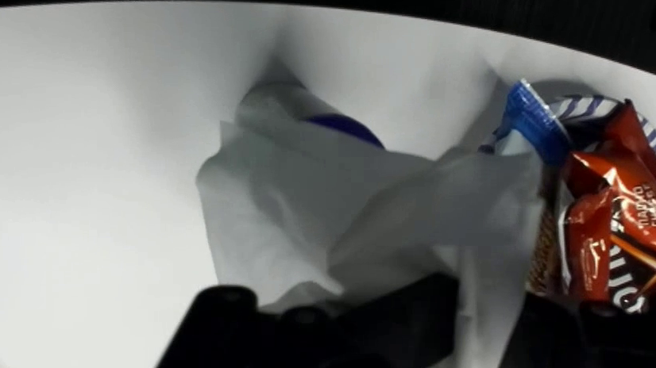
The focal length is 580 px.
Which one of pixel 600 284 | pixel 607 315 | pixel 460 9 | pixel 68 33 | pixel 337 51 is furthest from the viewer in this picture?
pixel 460 9

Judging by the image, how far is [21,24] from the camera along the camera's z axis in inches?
11.62

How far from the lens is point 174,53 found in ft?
1.035

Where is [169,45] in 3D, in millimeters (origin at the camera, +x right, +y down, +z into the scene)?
(-84, -73, 314)

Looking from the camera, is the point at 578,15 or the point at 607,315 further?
the point at 578,15

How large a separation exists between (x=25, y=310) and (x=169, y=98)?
5.91 inches

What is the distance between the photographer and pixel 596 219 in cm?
27.2

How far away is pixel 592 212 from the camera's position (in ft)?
0.887

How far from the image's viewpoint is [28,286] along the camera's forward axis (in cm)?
33.2

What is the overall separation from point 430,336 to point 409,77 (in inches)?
9.13

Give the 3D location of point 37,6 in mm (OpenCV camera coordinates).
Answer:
(-144, -88, 295)

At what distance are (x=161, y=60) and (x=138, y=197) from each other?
0.078 meters

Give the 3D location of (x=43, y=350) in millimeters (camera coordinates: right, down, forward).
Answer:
(-170, 99, 343)

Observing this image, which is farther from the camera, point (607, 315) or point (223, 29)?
point (223, 29)

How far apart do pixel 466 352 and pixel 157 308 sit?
0.254 metres

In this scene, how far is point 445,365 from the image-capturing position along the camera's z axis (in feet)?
0.484

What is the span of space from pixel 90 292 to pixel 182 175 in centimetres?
8.9

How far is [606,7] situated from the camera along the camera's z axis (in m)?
1.249

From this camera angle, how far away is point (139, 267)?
1.127 ft

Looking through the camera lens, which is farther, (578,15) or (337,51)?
(578,15)

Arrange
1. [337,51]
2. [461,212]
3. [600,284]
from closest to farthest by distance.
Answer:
[461,212], [600,284], [337,51]

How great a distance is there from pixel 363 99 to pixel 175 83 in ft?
0.349

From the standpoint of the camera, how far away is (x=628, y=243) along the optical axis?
0.996ft
